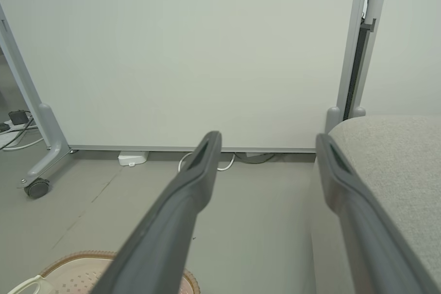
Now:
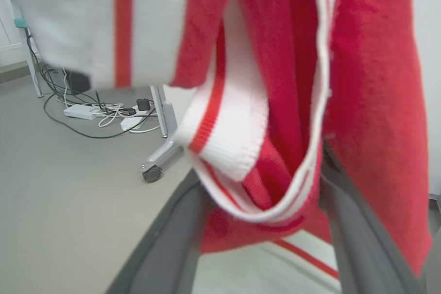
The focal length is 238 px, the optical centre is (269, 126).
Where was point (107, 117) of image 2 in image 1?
out of view
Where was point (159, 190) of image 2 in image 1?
[49, 204]
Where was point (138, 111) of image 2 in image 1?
[12, 126]
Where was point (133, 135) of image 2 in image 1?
[8, 153]
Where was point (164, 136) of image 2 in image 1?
[49, 148]
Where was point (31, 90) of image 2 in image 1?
out of view
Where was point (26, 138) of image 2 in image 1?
out of view
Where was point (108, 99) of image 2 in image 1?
out of view
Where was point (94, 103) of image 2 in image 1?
out of view
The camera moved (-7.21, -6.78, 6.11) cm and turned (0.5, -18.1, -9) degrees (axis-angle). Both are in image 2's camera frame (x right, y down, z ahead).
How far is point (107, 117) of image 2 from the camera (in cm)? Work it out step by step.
Match in image 1: out of view, so can't triangulate
Depth by eye ≈ 130.1 cm
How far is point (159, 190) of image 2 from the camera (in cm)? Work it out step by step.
Match in image 1: (49, 204)
Lens distortion: too large to triangulate
Depth by eye ≈ 81.9 cm
